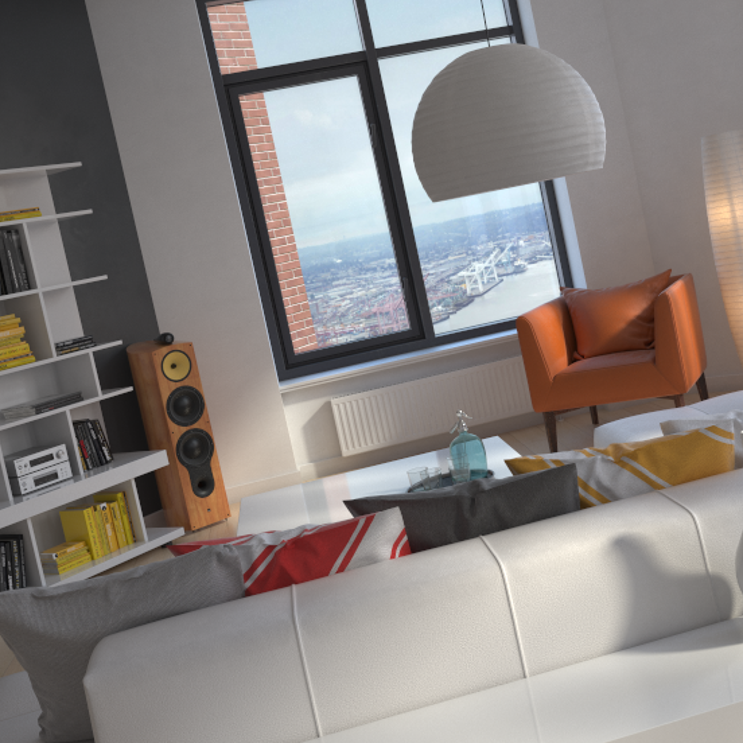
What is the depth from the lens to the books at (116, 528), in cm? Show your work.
Edge pixels: (111, 501), (119, 549)
Physical size parallel to the image plane ≈ 25.0 cm
Apparent size = √((119 − 111)² + (549 − 501)²) = 49 px
Focal length ≈ 1190 px
Distance from the camera = focal length × physical size ÷ apparent size = 1190 × 25.0 ÷ 49 = 607.1 cm
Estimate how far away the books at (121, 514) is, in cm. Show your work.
Edge pixels: (99, 492), (135, 542)
Physical size parallel to the image plane ≈ 31.6 cm
Apparent size = √((135 − 99)² + (542 − 492)²) = 62 px
Distance from the camera = focal length × physical size ÷ apparent size = 1190 × 31.6 ÷ 62 = 606.5 cm
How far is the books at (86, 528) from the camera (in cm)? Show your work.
Edge pixels: (77, 507), (92, 559)
Physical size parallel to the image plane ≈ 27.0 cm
Apparent size = √((92 − 77)² + (559 − 507)²) = 54 px
Distance from the camera = focal length × physical size ÷ apparent size = 1190 × 27.0 ÷ 54 = 595.0 cm
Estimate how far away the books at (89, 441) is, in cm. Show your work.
Edge pixels: (86, 419), (98, 466)
Physical size parallel to the image plane ≈ 25.3 cm
Apparent size = √((98 − 86)² + (466 − 419)²) = 49 px
Distance from the camera = focal length × physical size ÷ apparent size = 1190 × 25.3 ÷ 49 = 614.4 cm
